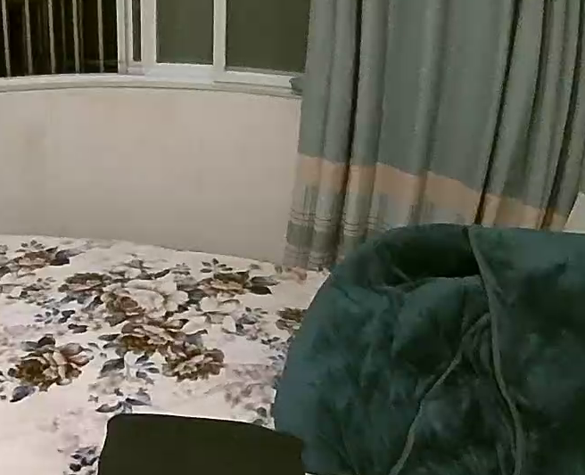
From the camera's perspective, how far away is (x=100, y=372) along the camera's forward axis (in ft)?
3.325

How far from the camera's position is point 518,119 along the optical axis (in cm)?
148.1

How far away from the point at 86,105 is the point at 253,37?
0.584m

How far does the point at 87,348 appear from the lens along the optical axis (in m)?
1.077

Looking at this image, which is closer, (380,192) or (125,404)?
(125,404)

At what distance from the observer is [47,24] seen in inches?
70.49

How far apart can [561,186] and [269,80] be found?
0.936 m

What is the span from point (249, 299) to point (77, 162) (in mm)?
772

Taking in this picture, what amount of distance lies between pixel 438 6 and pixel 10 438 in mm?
1495

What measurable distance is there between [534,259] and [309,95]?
0.775 meters

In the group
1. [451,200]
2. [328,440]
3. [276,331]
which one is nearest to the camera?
[328,440]

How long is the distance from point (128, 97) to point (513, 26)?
1172mm

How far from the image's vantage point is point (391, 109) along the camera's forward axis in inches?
61.87

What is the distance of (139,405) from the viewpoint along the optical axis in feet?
3.107

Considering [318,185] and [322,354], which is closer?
[322,354]

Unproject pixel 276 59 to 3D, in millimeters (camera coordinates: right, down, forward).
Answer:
(-20, -591, 1771)

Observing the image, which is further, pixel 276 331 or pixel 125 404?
pixel 276 331

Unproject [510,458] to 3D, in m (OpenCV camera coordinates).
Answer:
(0.407, 0.349, 0.874)

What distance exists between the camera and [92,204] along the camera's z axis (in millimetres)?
1728

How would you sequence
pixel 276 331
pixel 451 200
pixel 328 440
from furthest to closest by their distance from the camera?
pixel 451 200, pixel 276 331, pixel 328 440

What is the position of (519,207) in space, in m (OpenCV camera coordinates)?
(0.692, -0.130, 1.585)

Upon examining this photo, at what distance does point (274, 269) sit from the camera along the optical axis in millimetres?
1547

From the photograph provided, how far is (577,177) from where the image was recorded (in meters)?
1.525
